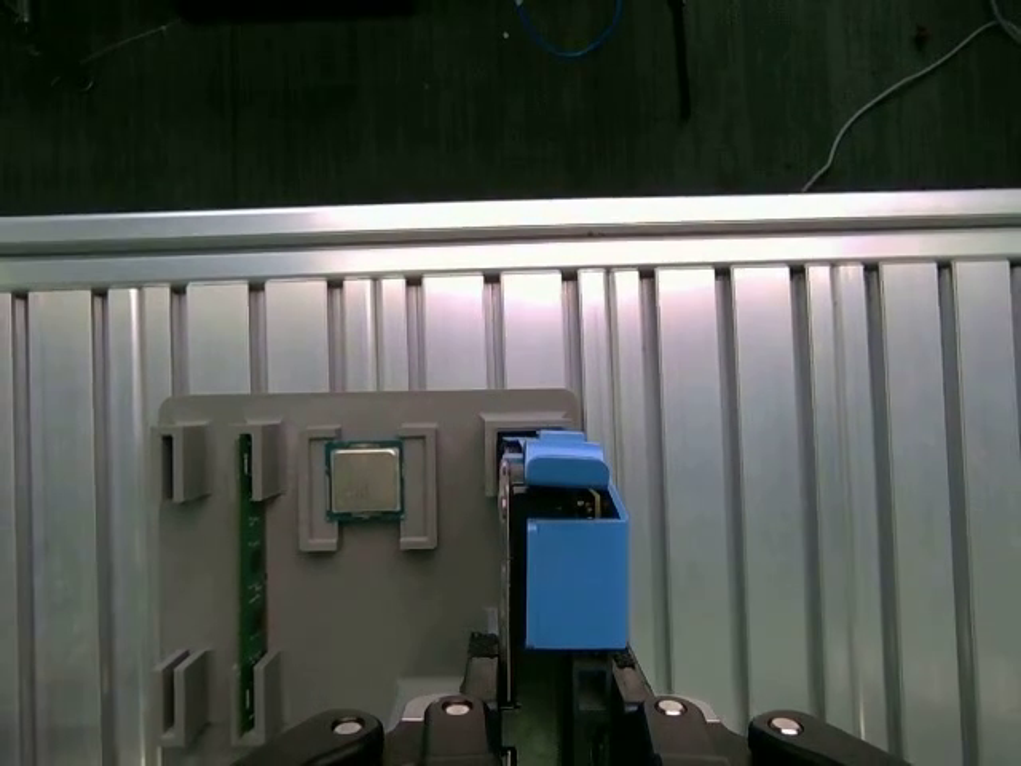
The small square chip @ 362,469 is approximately 1.3 inches in width.
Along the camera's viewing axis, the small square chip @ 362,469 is 11.6 inches out.
